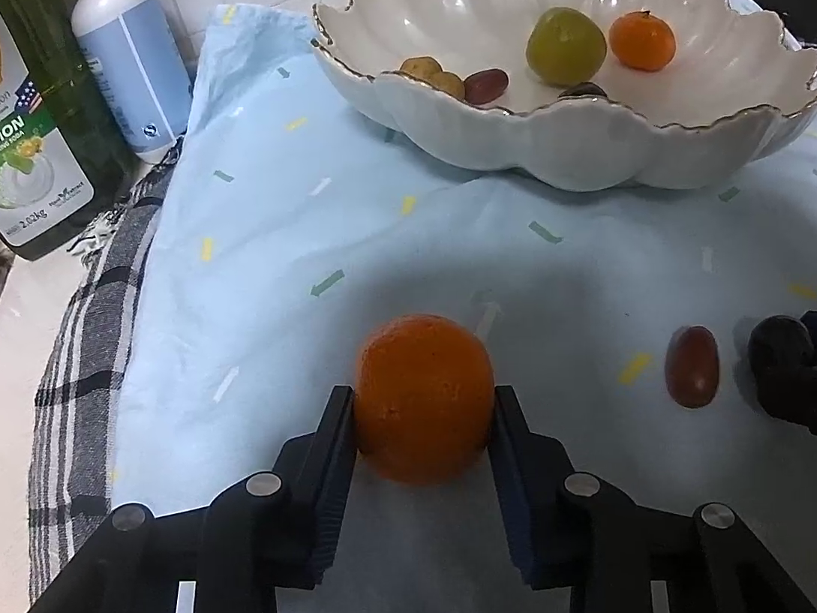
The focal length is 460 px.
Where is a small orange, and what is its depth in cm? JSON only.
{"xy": [425, 375], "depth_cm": 10.6}
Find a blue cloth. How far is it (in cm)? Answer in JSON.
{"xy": [307, 226], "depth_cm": 20.2}
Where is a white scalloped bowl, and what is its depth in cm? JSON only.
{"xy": [737, 94], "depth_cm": 21.2}
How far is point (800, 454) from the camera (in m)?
0.109
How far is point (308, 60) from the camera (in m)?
0.307
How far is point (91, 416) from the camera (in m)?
0.148
